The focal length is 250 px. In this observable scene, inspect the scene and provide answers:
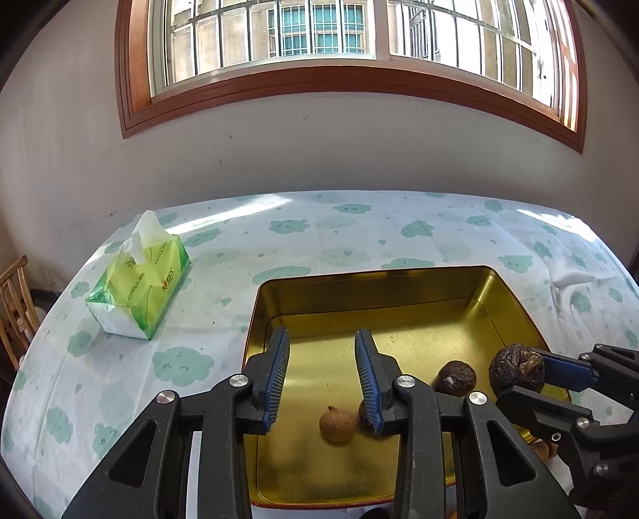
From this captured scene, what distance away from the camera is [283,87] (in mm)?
445

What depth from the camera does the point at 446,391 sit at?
15.5cm

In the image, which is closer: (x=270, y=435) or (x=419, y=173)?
(x=270, y=435)

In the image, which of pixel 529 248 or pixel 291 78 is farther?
pixel 291 78

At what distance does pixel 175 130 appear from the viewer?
0.501 m

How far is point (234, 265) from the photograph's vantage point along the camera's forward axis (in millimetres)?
315

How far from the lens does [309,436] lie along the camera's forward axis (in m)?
0.149

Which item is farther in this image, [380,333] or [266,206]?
[266,206]

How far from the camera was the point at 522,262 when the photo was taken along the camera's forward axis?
29.0 centimetres

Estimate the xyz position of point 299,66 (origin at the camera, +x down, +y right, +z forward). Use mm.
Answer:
(-462, -49, 414)

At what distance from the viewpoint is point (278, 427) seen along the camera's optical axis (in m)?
0.155

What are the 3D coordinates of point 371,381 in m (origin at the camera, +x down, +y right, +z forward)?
(0.040, 0.018, 0.081)

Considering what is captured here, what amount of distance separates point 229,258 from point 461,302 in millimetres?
303

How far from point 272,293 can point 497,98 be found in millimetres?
715

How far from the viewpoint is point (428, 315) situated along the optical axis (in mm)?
233

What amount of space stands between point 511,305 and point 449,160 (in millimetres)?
504

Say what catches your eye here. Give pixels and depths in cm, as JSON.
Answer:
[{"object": "small tan fruit", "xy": [336, 424], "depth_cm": 14.0}, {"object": "green tissue pack", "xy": [139, 287], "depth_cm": 21.0}, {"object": "gold metal tray", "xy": [372, 287], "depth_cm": 22.6}]

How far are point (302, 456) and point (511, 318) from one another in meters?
0.219
